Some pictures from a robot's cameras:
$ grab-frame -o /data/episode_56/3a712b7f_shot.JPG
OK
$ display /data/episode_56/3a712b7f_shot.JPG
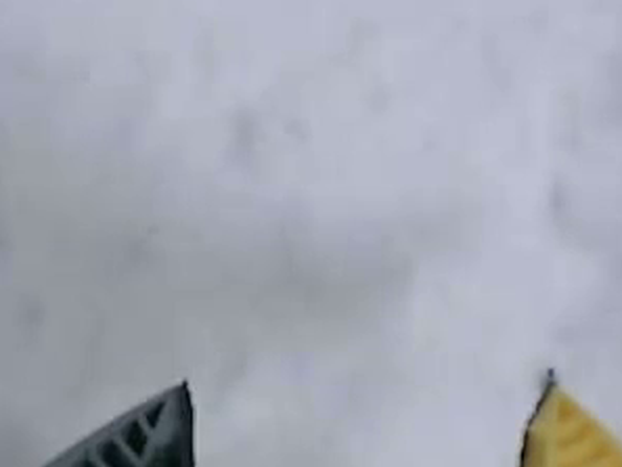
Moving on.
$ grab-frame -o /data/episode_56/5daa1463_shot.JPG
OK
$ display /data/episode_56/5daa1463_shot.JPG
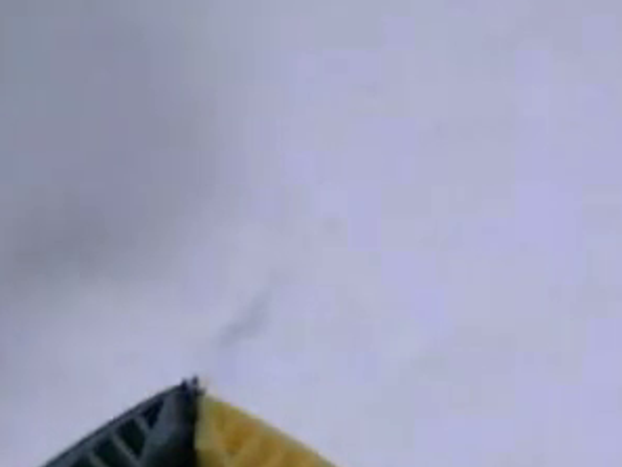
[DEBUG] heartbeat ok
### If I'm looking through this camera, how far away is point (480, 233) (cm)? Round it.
16

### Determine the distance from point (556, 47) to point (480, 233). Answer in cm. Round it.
3

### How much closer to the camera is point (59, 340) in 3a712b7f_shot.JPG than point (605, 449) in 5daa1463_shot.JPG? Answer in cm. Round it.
2

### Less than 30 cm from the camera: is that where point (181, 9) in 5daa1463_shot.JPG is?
yes

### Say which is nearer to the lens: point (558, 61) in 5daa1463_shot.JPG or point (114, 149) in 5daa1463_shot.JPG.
point (114, 149) in 5daa1463_shot.JPG

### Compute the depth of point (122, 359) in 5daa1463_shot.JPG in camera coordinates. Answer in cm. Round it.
14

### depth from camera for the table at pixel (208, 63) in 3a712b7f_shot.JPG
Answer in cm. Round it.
15

